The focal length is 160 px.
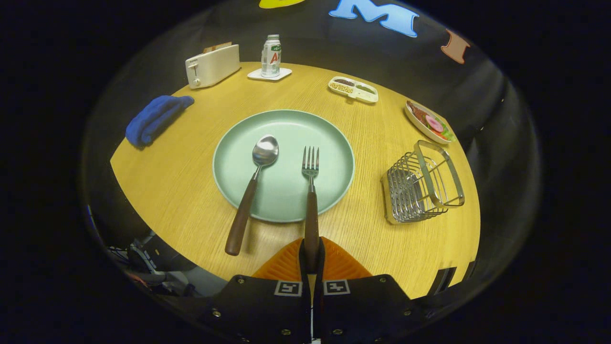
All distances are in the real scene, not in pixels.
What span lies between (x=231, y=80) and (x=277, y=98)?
0.260m

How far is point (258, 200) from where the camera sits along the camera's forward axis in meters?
0.189

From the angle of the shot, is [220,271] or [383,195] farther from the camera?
[383,195]

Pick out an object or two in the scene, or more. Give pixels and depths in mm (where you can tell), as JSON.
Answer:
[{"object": "folded cloth", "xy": [155, 118]}, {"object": "table", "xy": [200, 157], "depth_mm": 218}, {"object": "round plate", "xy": [287, 129], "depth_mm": 264}, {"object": "wire cutlery holder", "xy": [420, 188]}, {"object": "toaster", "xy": [212, 66]}, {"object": "spoon", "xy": [253, 184], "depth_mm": 176}]

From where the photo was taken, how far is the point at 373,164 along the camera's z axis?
25.3cm

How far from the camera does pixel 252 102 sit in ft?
1.043

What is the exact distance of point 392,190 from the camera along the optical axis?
0.201 metres

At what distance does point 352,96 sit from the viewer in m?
0.354

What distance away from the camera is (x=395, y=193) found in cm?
19.6

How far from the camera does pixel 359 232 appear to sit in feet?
0.613

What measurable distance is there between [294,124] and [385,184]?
0.645 ft

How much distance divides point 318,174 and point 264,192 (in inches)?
3.11

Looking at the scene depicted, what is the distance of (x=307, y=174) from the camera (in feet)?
0.709

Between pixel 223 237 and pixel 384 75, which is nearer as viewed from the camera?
pixel 223 237

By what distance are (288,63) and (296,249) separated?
797 mm

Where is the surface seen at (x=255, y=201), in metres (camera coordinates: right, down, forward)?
(-0.069, 0.033, 0.188)

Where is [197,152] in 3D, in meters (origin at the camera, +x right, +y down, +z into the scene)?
(-0.199, -0.052, 0.224)

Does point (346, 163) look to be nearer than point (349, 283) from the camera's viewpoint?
No
